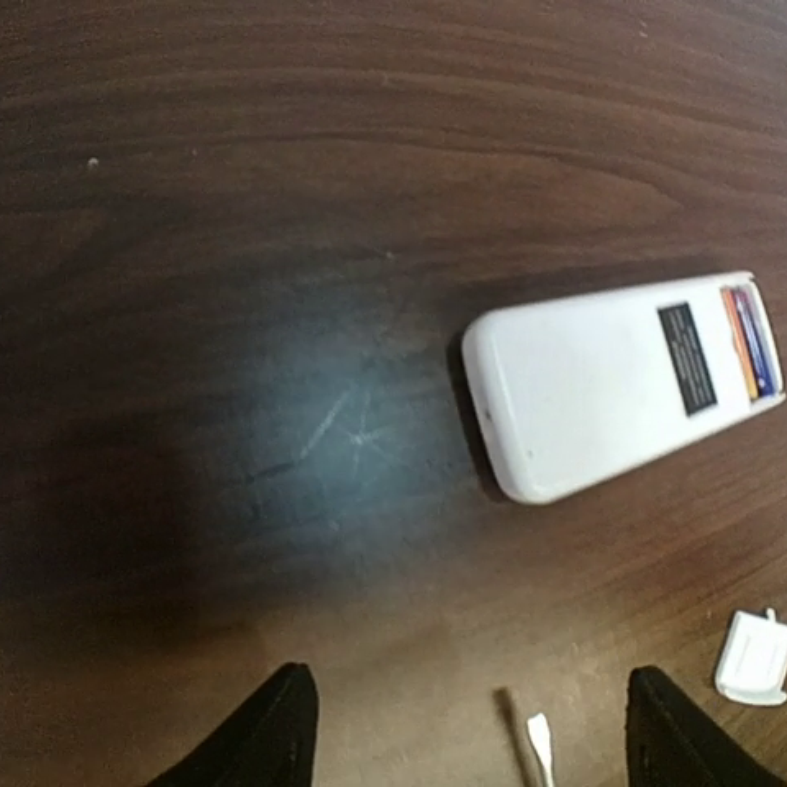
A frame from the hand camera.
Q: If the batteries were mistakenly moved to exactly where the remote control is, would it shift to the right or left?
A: left
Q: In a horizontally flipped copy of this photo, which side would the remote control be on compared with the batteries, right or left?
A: right
